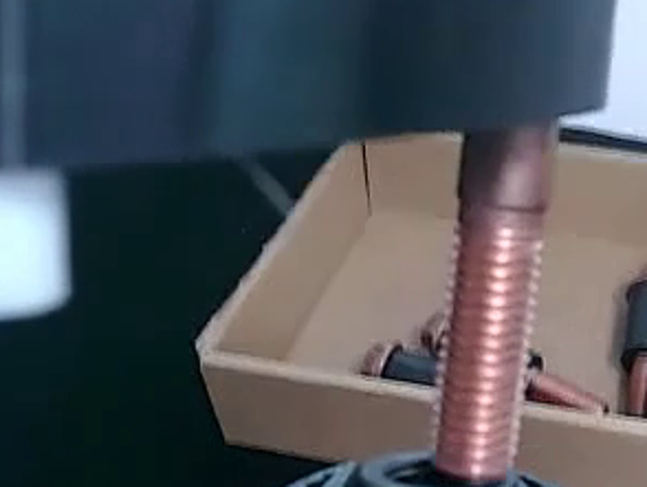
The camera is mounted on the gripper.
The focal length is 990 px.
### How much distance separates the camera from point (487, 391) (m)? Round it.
0.11 m.

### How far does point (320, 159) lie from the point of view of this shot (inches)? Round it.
20 in.

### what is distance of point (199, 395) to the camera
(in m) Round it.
0.38 m.

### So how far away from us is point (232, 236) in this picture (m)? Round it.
0.46 m.

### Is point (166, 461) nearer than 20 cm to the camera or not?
No.

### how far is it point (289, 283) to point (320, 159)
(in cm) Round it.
13 cm.

